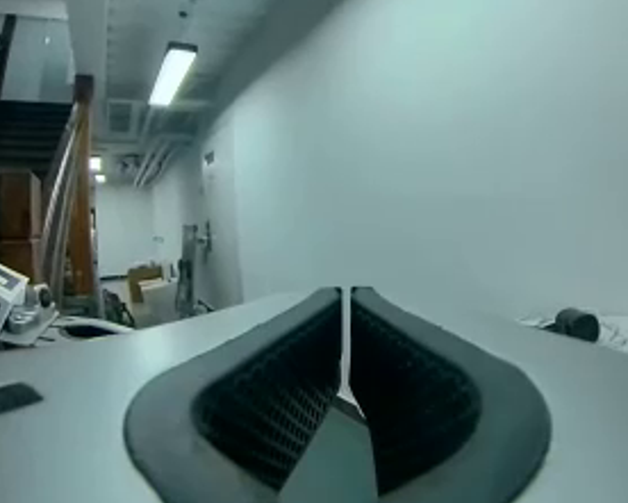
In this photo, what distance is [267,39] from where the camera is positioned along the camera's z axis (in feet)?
6.75

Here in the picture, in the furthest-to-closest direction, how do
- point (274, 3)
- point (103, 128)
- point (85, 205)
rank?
point (103, 128)
point (85, 205)
point (274, 3)

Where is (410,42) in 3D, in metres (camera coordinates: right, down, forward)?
(0.368, -0.772, 1.091)

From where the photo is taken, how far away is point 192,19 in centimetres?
193.4

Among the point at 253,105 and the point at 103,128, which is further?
the point at 103,128

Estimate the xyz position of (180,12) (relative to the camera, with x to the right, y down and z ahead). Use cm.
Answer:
(-95.2, -151.6, 184.9)

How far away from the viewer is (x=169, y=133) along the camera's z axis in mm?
3874

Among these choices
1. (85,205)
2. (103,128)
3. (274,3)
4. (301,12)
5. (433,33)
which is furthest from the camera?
(103,128)

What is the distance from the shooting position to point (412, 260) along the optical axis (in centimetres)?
134.3

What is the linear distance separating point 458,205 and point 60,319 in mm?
1101

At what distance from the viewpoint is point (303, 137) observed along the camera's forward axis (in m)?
1.84

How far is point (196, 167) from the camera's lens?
381.9 cm

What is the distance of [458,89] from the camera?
0.99 m

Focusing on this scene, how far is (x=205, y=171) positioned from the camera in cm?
352.9

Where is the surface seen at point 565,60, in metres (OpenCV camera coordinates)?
(0.683, -0.461, 0.677)

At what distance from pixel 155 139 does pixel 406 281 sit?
3790mm

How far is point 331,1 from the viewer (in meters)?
1.42

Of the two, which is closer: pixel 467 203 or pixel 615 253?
pixel 615 253

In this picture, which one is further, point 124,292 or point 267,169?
point 124,292

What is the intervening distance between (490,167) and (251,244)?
6.607ft

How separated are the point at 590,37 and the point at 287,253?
191.8 centimetres

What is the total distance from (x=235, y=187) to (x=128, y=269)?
9.983 ft

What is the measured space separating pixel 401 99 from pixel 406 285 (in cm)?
74.7
